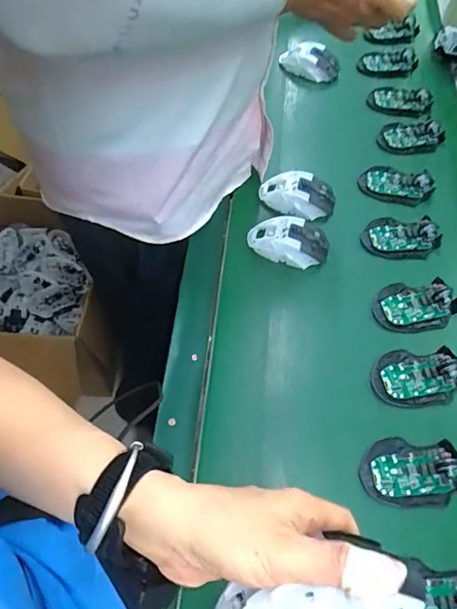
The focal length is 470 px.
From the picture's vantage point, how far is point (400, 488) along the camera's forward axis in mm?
521

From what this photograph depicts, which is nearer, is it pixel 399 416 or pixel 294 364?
pixel 399 416

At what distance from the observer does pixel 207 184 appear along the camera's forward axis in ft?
2.155

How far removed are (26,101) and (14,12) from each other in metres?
0.281

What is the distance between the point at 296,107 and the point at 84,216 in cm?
46.3

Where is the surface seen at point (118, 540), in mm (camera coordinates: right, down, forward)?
(-59, 127, 249)

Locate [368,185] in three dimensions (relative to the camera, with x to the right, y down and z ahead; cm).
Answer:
(22.7, -19.4, 75.3)

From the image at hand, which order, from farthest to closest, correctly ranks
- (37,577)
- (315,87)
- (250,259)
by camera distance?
(315,87) > (250,259) > (37,577)

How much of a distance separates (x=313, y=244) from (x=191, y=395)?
276 mm

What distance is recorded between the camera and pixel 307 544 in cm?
23.1

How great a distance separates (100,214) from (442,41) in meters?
0.775

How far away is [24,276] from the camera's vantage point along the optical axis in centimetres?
115.6

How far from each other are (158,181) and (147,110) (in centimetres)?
9.1

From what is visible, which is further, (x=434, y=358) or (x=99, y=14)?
(x=434, y=358)

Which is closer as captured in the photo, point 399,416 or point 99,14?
point 99,14

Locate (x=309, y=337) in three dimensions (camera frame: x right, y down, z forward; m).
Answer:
(0.111, 0.045, 0.638)

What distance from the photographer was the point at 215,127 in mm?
570

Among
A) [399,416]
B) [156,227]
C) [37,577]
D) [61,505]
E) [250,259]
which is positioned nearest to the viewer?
[61,505]

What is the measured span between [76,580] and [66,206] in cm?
47.8

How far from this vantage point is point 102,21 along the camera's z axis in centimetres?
32.8

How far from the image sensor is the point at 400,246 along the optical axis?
0.690m

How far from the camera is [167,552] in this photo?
0.794ft

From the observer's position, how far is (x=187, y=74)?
0.495 meters
